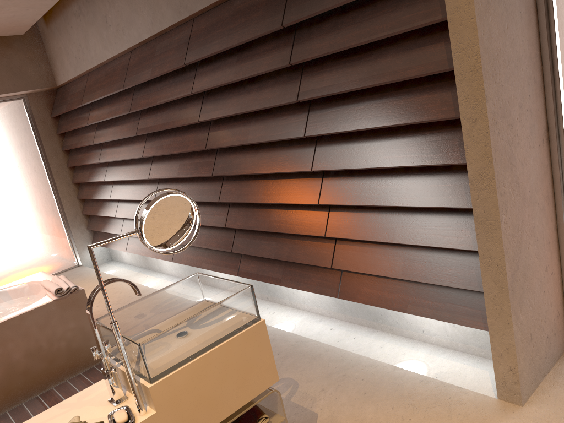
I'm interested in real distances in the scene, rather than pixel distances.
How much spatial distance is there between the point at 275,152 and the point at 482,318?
4.76ft

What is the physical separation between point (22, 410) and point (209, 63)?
92.0 inches

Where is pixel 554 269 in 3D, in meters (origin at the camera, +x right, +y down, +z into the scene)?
(1.17, 0.25, 2.11)

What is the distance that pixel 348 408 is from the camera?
7.06ft

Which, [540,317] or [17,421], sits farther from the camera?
[17,421]

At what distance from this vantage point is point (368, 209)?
2540mm

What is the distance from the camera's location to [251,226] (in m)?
3.24

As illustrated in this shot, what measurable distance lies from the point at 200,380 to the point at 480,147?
123 cm

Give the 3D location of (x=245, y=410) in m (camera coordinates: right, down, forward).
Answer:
(-0.12, 0.64, 1.57)

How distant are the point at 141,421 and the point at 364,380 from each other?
1.28 m

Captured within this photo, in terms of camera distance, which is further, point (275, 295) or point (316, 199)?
point (275, 295)

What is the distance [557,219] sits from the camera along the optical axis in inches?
82.9

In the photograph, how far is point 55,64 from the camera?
5071mm

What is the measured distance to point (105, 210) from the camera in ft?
17.0

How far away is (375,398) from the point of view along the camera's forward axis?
218cm

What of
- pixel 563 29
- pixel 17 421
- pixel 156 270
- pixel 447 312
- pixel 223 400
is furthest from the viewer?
pixel 156 270

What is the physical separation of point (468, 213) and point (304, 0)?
4.20ft

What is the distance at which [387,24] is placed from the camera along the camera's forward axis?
2069 mm

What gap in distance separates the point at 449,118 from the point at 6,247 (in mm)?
4925

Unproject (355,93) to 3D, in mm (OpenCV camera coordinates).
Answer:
(360, -578, 2389)

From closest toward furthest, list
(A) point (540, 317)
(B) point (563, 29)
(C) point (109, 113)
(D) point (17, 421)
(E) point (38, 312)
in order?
1. (B) point (563, 29)
2. (A) point (540, 317)
3. (D) point (17, 421)
4. (E) point (38, 312)
5. (C) point (109, 113)

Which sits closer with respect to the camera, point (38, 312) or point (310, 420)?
point (310, 420)

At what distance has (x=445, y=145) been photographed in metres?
2.06
